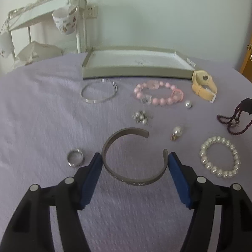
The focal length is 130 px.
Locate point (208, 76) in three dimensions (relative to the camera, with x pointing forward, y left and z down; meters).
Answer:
(0.240, -0.190, -0.115)

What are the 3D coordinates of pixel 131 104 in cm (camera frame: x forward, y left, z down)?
(20.6, -0.8, -3.5)

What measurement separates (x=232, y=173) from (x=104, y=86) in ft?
0.852

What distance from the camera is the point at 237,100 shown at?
0.248 m

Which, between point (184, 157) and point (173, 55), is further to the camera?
point (173, 55)

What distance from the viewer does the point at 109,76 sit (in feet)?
0.852

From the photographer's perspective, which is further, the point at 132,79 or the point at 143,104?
the point at 132,79

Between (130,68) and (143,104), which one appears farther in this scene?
(130,68)

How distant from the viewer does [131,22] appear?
587 millimetres

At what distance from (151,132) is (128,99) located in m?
0.075

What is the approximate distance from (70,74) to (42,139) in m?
0.193

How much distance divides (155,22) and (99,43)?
1.217 feet

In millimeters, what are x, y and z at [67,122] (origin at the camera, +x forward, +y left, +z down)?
(176, 86, -5)

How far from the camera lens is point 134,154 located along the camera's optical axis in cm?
14.7

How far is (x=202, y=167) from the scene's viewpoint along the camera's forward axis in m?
0.134

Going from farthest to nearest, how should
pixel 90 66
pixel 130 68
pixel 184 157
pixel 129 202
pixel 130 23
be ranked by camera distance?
pixel 130 23 > pixel 90 66 > pixel 130 68 > pixel 184 157 > pixel 129 202

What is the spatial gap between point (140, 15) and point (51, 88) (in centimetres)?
69.4

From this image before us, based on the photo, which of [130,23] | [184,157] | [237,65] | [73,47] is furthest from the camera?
[237,65]

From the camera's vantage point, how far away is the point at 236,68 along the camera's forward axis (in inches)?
32.23

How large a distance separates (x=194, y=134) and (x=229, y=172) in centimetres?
7.8

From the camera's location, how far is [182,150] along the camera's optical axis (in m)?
0.151

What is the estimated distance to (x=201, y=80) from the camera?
0.256m

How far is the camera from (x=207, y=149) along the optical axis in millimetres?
150
